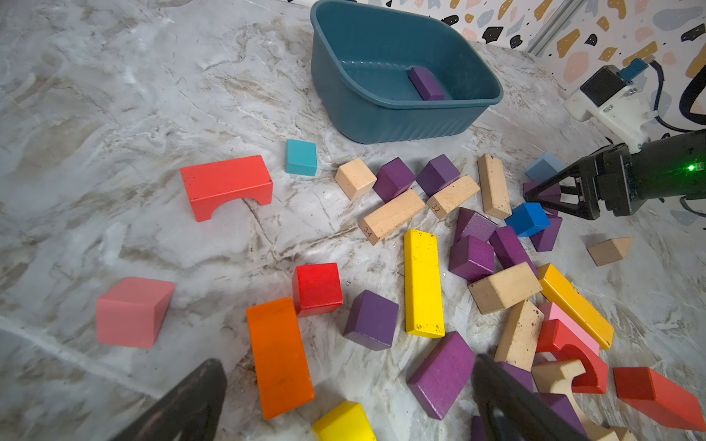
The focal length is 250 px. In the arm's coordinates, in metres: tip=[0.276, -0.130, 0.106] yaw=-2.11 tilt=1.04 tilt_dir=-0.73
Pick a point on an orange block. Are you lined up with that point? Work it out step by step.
Orange block: pixel (285, 386)
Spot straight below the gripper: (308, 374)
Offset right in the image ~ -0.017 m
Offset up in the image ~ -0.006 m
Image right, in the arm's axes = (cos(yaw), sin(yaw)) = (cos(-2.11), sin(-2.11)) = (-0.513, -0.858)
Image up, in the arm's axes = (-sin(yaw), cos(yaw)) = (0.858, -0.513)
Move = offset right * image right + offset up * image up = -0.017 * (-0.513, -0.858) + (-0.006) * (0.858, -0.513) = (0.004, 0.018) m
Target = tip + move = (0.276, -0.130) + (0.004, 0.018) = (0.280, -0.112) m
Length of the move = sqrt(0.004**2 + 0.018**2) = 0.018 m
Lined up (within 0.02 m)? 0.018 < 0.02, so yes
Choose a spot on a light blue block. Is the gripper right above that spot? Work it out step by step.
Light blue block: pixel (300, 149)
Spot straight below the gripper: (308, 374)
Offset right in the image ~ -0.027 m
Offset up in the image ~ 0.174 m
Image right, in the arm's axes = (cos(yaw), sin(yaw)) = (cos(-2.11), sin(-2.11)) = (-0.513, -0.858)
Image up, in the arm's axes = (-sin(yaw), cos(yaw)) = (0.858, -0.513)
Move = offset right * image right + offset up * image up = -0.027 * (-0.513, -0.858) + 0.174 * (0.858, -0.513) = (0.163, -0.066) m
Target = tip + move = (0.276, -0.130) + (0.163, -0.066) = (0.439, -0.196) m
Length of the move = sqrt(0.163**2 + (-0.066)**2) = 0.176 m
Lined up (within 0.02 m)? 0.176 >= 0.02, so no
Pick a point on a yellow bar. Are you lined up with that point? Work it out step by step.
Yellow bar: pixel (560, 291)
Spot straight below the gripper: (308, 374)
Offset right in the image ~ 0.260 m
Offset up in the image ~ 0.075 m
Image right, in the arm's axes = (cos(yaw), sin(yaw)) = (cos(-2.11), sin(-2.11)) = (-0.513, -0.858)
Image up, in the arm's axes = (-sin(yaw), cos(yaw)) = (0.858, -0.513)
Move = offset right * image right + offset up * image up = 0.260 * (-0.513, -0.858) + 0.075 * (0.858, -0.513) = (-0.069, -0.262) m
Target = tip + move = (0.276, -0.130) + (-0.069, -0.262) = (0.207, -0.392) m
Length of the move = sqrt((-0.069)**2 + (-0.262)**2) = 0.271 m
Lined up (within 0.02 m)? 0.271 >= 0.02, so no
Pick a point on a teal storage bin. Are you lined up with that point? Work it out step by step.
Teal storage bin: pixel (371, 42)
Spot straight below the gripper: (308, 374)
Offset right in the image ~ 0.046 m
Offset up in the image ~ 0.373 m
Image right, in the arm's axes = (cos(yaw), sin(yaw)) = (cos(-2.11), sin(-2.11)) = (-0.513, -0.858)
Image up, in the arm's axes = (-sin(yaw), cos(yaw)) = (0.858, -0.513)
Move = offset right * image right + offset up * image up = 0.046 * (-0.513, -0.858) + 0.373 * (0.858, -0.513) = (0.296, -0.231) m
Target = tip + move = (0.276, -0.130) + (0.296, -0.231) = (0.572, -0.361) m
Length of the move = sqrt(0.296**2 + (-0.231)**2) = 0.375 m
Lined up (within 0.02 m)? 0.375 >= 0.02, so no
